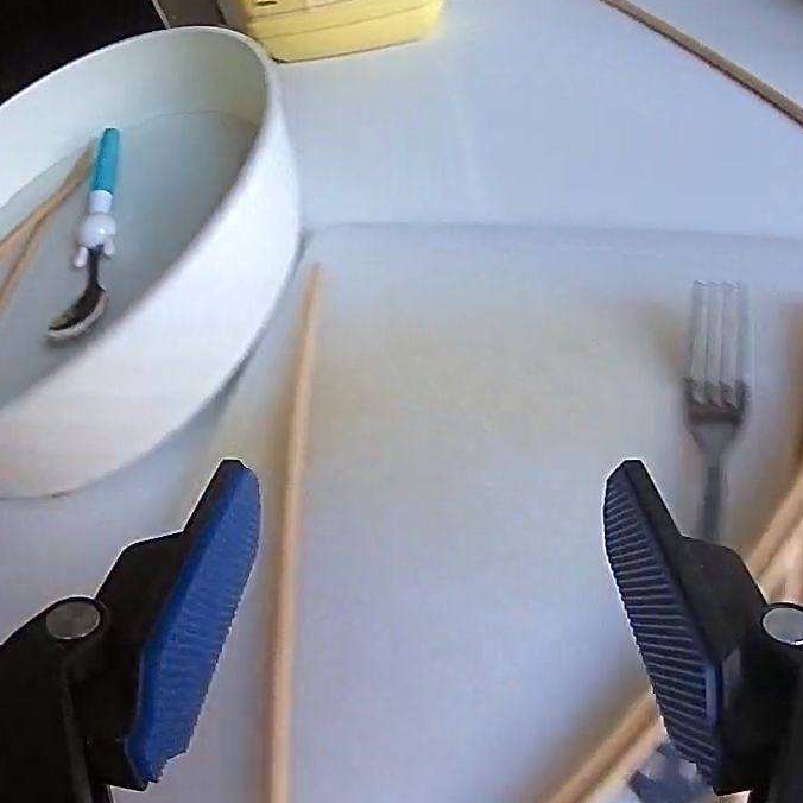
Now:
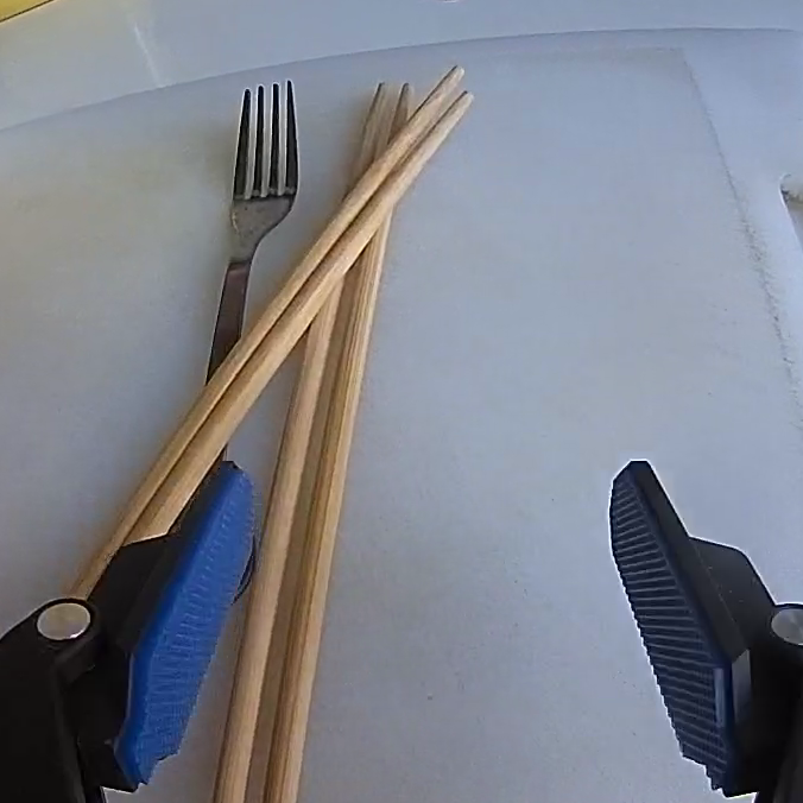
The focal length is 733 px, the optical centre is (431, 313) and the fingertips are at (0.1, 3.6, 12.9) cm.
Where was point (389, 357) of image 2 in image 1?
out of view
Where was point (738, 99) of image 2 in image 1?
out of view
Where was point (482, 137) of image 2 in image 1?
out of view
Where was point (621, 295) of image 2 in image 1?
out of view
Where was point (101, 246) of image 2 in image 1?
[542, 422]
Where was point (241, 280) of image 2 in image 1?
[711, 499]
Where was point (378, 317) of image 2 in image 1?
out of view
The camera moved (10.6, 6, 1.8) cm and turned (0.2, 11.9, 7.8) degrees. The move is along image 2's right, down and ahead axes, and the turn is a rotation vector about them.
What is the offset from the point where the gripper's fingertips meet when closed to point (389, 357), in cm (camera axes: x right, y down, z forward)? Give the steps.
Match in image 1: out of view, so can't triangulate
Depth ≈ 18.9 cm
Right of the camera = (x - centre x) * depth / focal length = (389 - 431) * 18.9 / 733 = -1.1 cm
Down from the camera = (y - centre y) * depth / focal length = (357 - 313) * 18.9 / 733 = 1.1 cm
From the fingertips = (right, down, depth) - fingertips = (-1.1, 1.1, 18.9) - (0.1, 3.6, 12.9) = (-1.2, -2.5, 6.0) cm
Between the fingers? no
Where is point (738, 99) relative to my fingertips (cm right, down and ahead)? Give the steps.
Match in image 1: out of view, so can't triangulate
Depth ≈ 23.0 cm
Right of the camera ≈ 10.6 cm
Down from the camera ≈ -7.4 cm
From the fingertips = (right, down, depth) - fingertips = (10.6, -7.4, 23.0) - (0.1, 3.6, 12.9) = (10.5, -11.0, 10.1) cm
Between the fingers? no
